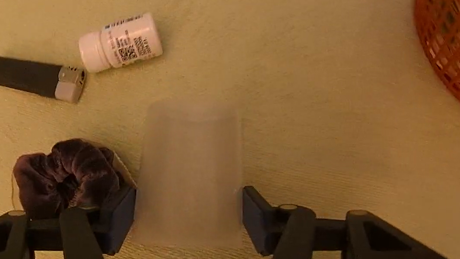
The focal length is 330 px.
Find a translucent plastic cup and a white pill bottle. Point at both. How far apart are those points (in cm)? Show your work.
Translucent plastic cup: at (193, 172), depth ≈ 14.6 cm
White pill bottle: at (122, 43), depth ≈ 16.1 cm
Offset across the image ≈ 7.2 cm
Depth offset = 16.1 - 14.6 = 1.5 cm
Distance = √(offset across the image² + depth offset²) = √(7.2² + 1.5²) = 7.4 cm
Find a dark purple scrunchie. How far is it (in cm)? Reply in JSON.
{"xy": [68, 177], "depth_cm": 14.2}
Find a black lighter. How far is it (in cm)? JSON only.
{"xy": [37, 78], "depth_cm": 17.4}
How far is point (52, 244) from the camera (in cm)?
9.0
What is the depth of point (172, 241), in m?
0.137
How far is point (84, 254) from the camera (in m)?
0.074
